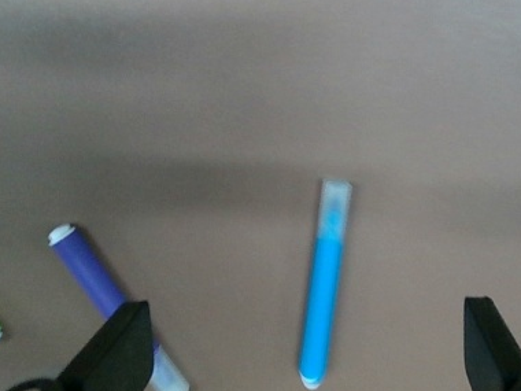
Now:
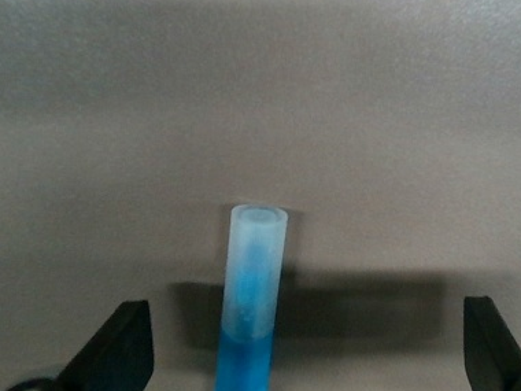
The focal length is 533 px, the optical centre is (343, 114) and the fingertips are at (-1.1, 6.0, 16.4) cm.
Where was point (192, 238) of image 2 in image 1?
[300, 196]
